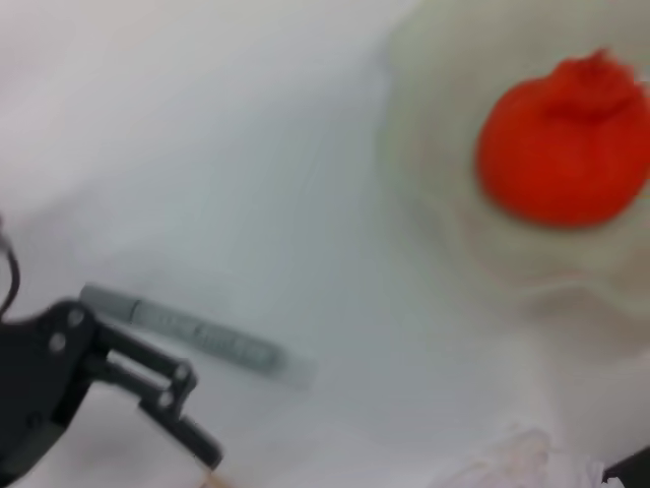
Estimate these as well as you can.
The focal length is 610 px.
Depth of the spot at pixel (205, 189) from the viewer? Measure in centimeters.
approximately 35.2 centimeters
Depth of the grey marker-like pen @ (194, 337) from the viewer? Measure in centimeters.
approximately 31.2 centimeters
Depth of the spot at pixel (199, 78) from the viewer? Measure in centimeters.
approximately 38.8 centimeters
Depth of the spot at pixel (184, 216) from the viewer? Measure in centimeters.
approximately 34.5 centimeters
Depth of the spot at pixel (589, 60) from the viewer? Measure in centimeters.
approximately 27.5 centimeters
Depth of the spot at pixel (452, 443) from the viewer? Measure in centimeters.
approximately 27.9 centimeters
